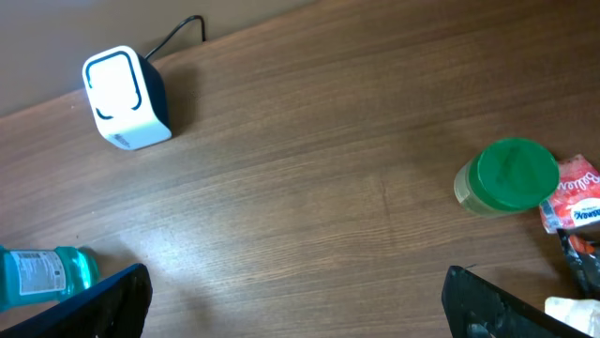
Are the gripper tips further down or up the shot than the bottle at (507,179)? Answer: Down
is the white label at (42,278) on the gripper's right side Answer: Nope
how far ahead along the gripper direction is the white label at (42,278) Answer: About 20.8 cm
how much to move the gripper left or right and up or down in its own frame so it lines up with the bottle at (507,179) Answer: Right by 19.0 cm, down by 5.2 cm
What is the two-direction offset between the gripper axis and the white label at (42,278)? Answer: Left by 31.6 cm, down by 20.7 cm
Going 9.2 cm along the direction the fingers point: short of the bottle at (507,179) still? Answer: Yep
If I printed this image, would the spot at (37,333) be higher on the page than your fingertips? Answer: Nope
